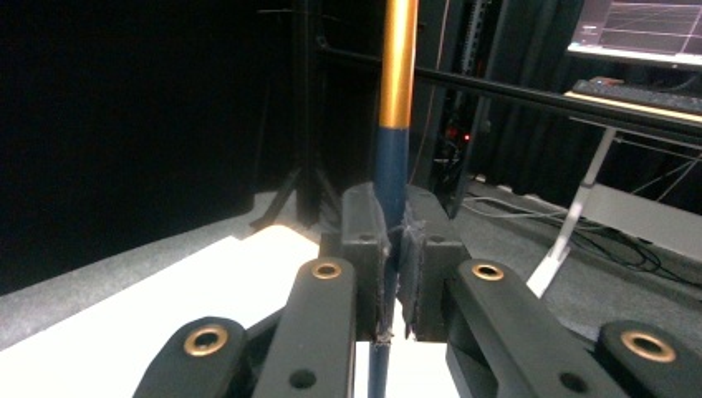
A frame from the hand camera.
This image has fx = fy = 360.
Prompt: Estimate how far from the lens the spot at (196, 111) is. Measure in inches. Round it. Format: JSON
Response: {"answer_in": 48}

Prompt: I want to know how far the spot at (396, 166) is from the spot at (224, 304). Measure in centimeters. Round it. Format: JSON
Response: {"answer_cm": 43}

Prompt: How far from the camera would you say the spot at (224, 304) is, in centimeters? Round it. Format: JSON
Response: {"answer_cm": 46}

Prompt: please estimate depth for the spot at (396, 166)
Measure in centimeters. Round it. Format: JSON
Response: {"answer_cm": 9}

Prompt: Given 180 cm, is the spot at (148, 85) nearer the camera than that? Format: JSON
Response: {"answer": true}

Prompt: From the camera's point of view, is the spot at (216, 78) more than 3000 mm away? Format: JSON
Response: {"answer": false}

